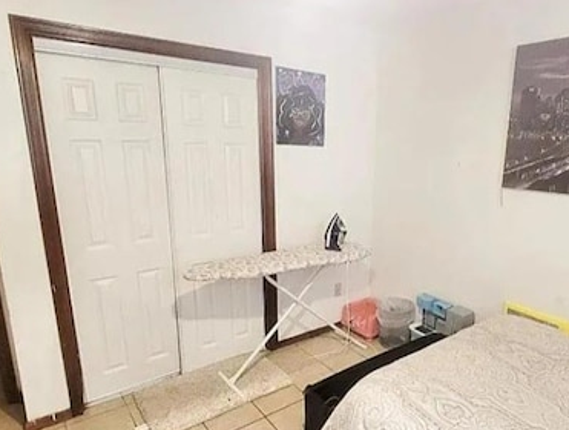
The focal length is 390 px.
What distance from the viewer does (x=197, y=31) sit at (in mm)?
2340

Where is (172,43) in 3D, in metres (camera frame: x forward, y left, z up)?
(2.28, 0.57, 0.90)

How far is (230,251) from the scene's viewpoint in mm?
2656

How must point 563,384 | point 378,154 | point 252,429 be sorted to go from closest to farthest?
point 563,384, point 252,429, point 378,154

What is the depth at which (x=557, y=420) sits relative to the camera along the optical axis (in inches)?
47.2

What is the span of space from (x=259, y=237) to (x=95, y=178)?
3.27 feet

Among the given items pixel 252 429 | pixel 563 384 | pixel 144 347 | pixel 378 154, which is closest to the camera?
pixel 563 384

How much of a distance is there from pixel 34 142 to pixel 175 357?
143cm

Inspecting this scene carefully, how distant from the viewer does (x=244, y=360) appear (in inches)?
109

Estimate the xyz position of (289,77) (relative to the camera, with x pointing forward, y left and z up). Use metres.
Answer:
(2.62, -0.06, 0.88)

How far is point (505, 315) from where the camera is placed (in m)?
1.97

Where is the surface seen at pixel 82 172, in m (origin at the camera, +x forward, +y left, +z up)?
(2.22, 1.00, 0.20)

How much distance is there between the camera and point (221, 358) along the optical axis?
276cm

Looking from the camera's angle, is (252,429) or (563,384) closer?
(563,384)

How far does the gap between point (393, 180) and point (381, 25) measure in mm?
1081

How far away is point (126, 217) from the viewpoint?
235 cm

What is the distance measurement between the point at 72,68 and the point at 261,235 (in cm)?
134

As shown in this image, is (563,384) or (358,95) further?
(358,95)

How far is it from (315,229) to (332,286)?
1.71 feet

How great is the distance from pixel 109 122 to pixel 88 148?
17 centimetres

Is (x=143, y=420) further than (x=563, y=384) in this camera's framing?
Yes

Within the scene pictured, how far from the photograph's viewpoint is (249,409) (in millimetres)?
2258

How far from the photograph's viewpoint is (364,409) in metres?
1.37
